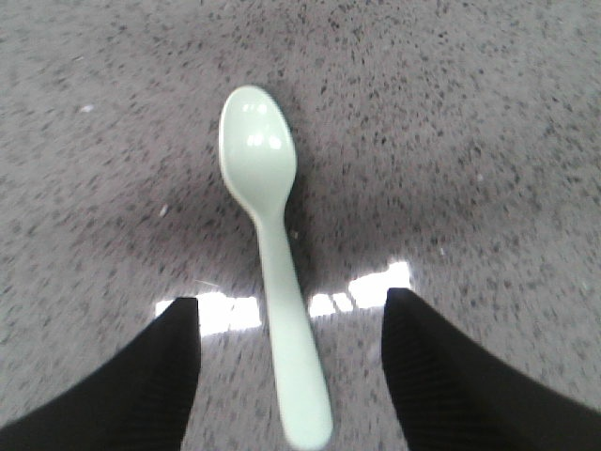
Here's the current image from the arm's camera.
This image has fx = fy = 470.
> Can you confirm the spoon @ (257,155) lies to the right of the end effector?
Nope
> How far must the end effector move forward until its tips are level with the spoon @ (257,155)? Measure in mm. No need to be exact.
Around 102 millimeters
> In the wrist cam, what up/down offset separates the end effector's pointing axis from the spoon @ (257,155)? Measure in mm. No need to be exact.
Up 16 millimeters
